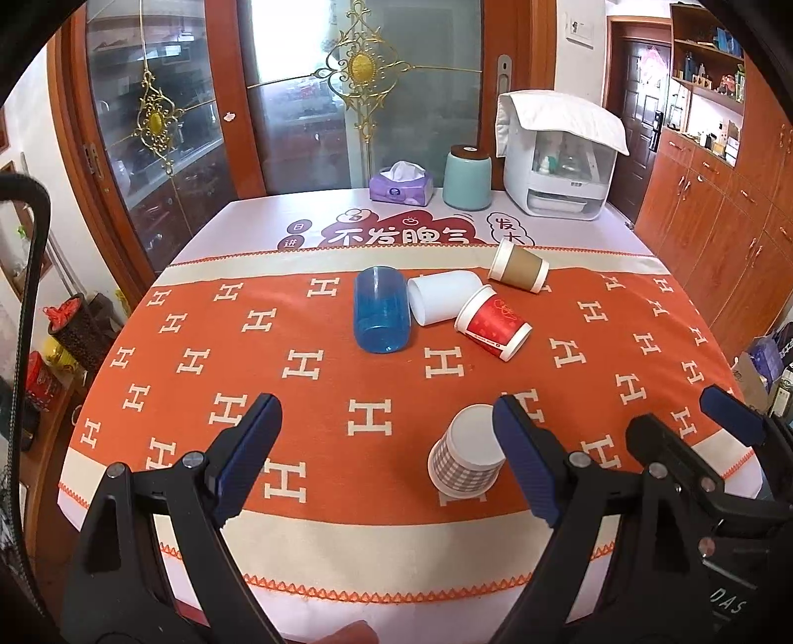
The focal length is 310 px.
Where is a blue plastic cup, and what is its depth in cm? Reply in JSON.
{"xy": [380, 310], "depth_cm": 36.4}
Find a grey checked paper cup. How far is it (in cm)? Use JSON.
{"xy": [466, 458], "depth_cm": 20.6}
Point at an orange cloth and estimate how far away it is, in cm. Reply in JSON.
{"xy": [322, 397], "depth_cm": 34.3}
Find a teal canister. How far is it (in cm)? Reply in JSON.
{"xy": [467, 178], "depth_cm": 61.4}
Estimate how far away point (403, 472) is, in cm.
27.6
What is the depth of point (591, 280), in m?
0.474
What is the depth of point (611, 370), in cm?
34.0
